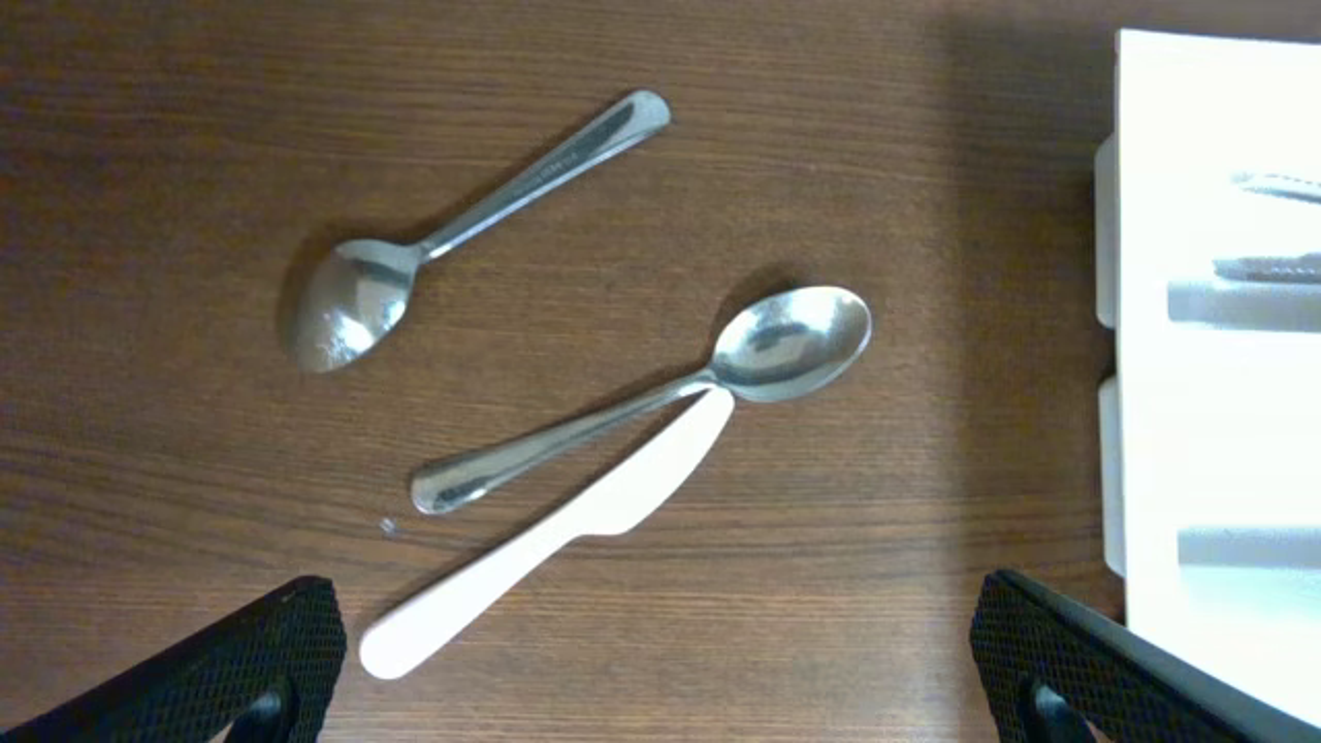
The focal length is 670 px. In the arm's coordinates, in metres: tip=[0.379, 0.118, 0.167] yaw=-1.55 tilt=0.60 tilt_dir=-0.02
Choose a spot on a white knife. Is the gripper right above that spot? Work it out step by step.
White knife: pixel (420, 626)
Going straight down, the gripper lands at: (644, 518)
Error right in the image: about -0.087 m
Error up in the image: about -0.042 m
Image right, in the arm's axes = (cos(yaw), sin(yaw)) = (cos(-1.55), sin(-1.55)) = (0.021, -1.000)
Image up, in the arm's axes = (-sin(yaw), cos(yaw)) = (1.000, 0.021)
Move = error right * image right + error up * image up = -0.087 * (0.021, -1.000) + (-0.042) * (1.000, 0.021) = (-0.044, 0.086) m
Goal = tip + move = (0.379, 0.118) + (-0.044, 0.086) = (0.335, 0.204) m
Length of the move = sqrt((-0.044)^2 + 0.086^2) = 0.097 m
Lined up (within 0.02 m)? 0.097 >= 0.02, so no
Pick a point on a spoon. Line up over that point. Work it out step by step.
Spoon: pixel (360, 287)
Going straight down, the gripper lands at: (644, 518)
Error right in the image: about -0.112 m
Error up in the image: about 0.087 m
Image right, in the arm's axes = (cos(yaw), sin(yaw)) = (cos(-1.55), sin(-1.55)) = (0.021, -1.000)
Image up, in the arm's axes = (-sin(yaw), cos(yaw)) = (1.000, 0.021)
Move = error right * image right + error up * image up = -0.112 * (0.021, -1.000) + 0.087 * (1.000, 0.021) = (0.085, 0.114) m
Goal = tip + move = (0.379, 0.118) + (0.085, 0.114) = (0.464, 0.232) m
Length of the move = sqrt(0.085^2 + 0.114^2) = 0.142 m
Already lined up (within 0.02 m)? 0.142 >= 0.02, so no
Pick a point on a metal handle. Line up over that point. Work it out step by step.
Metal handle: pixel (634, 116)
Going straight down, the gripper lands at: (644, 518)
Error right in the image: about -0.006 m
Error up in the image: about 0.169 m
Image right, in the arm's axes = (cos(yaw), sin(yaw)) = (cos(-1.55), sin(-1.55)) = (0.021, -1.000)
Image up, in the arm's axes = (-sin(yaw), cos(yaw)) = (1.000, 0.021)
Move = error right * image right + error up * image up = -0.006 * (0.021, -1.000) + 0.169 * (1.000, 0.021) = (0.169, 0.010) m
Goal = tip + move = (0.379, 0.118) + (0.169, 0.010) = (0.548, 0.128) m
Length of the move = sqrt(0.169^2 + 0.010^2) = 0.169 m
Already lined up (within 0.02 m)? 0.169 >= 0.02, so no
